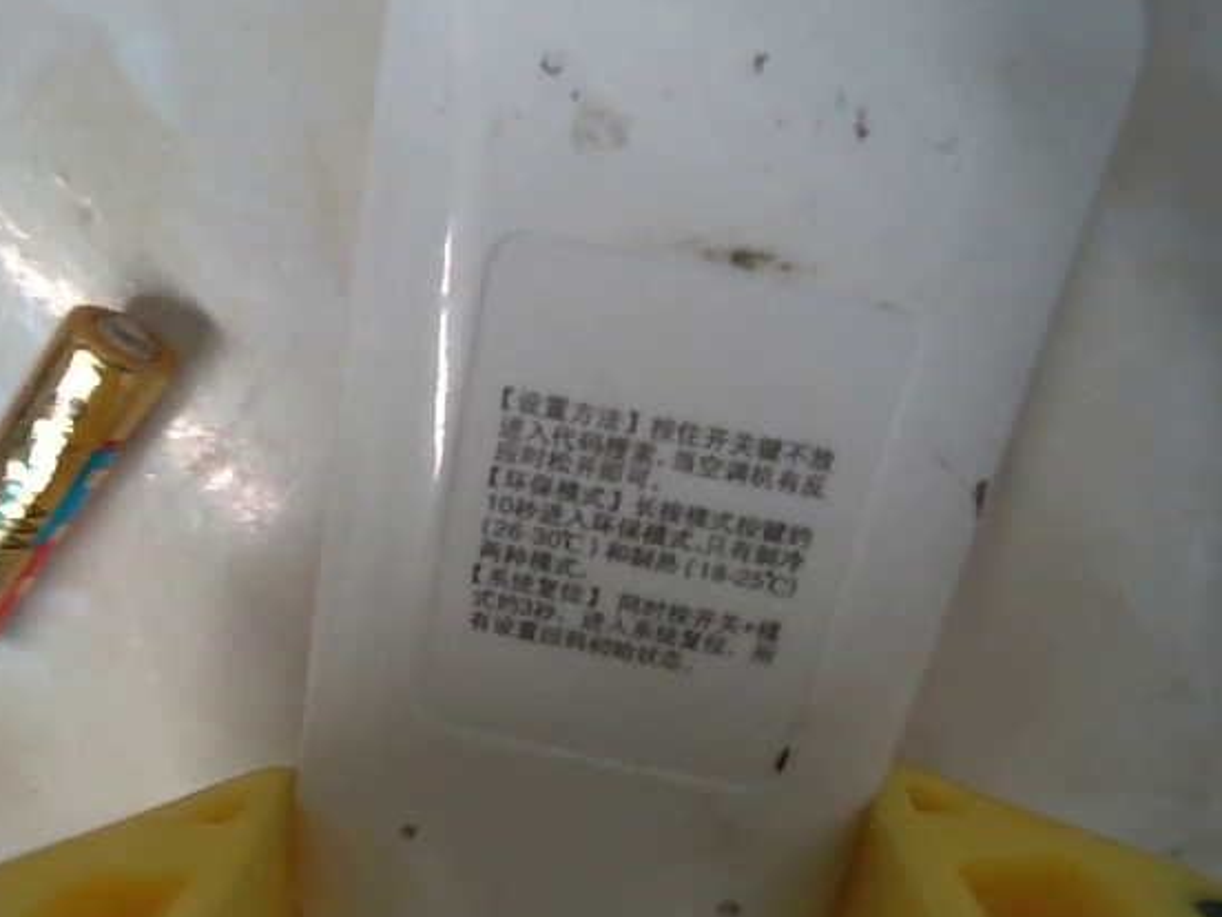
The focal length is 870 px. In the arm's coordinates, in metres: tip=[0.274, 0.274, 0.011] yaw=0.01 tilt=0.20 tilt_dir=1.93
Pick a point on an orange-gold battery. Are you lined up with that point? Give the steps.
Orange-gold battery: at (100, 375)
Spot straight below the gripper: (557, 812)
Error right in the picture ≈ -0.042 m
Error up in the picture ≈ 0.047 m
Picture right, in the arm's axes = (cos(yaw), sin(yaw)) = (cos(0.01), sin(0.01)) = (1.000, 0.010)
Picture up, in the arm's axes = (-sin(yaw), cos(yaw)) = (-0.010, 1.000)
Move = error right × picture right + error up × picture up = -0.042 × (1.000, 0.010) + 0.047 × (-0.010, 1.000) = (-0.042, 0.047) m
Goal = tip + move = (0.274, 0.274) + (-0.042, 0.047) = (0.232, 0.321) m
Distance to move = √((-0.042)² + 0.047²) = 0.063 m
Lined up (within 0.02 m)? 0.063 ≥ 0.02, so no
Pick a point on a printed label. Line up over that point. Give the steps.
Printed label: at (676, 424)
Spot straight below the gripper: (557, 812)
Error right in the picture ≈ 0.010 m
Error up in the picture ≈ 0.045 m
Picture right, in the arm's axes = (cos(yaw), sin(yaw)) = (cos(0.01), sin(0.01)) = (1.000, 0.010)
Picture up, in the arm's axes = (-sin(yaw), cos(yaw)) = (-0.010, 1.000)
Move = error right × picture right + error up × picture up = 0.010 × (1.000, 0.010) + 0.045 × (-0.010, 1.000) = (0.010, 0.045) m
Goal = tip + move = (0.274, 0.274) + (0.010, 0.045) = (0.284, 0.319) m
Distance to move = √(0.010² + 0.045²) = 0.046 m
Lined up already (within 0.02 m)? 0.046 ≥ 0.02, so no
